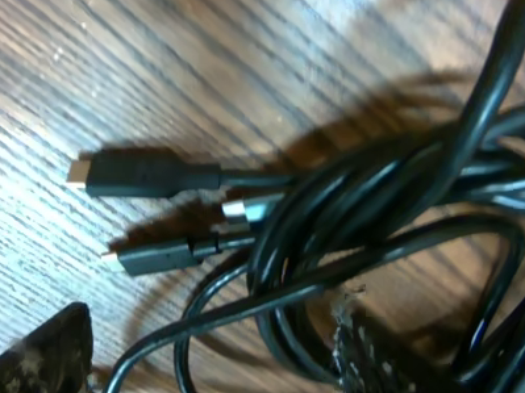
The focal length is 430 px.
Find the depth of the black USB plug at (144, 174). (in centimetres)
around 11.3 centimetres
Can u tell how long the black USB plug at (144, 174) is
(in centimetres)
around 4.2 centimetres
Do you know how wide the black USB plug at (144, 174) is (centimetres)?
around 1.2 centimetres
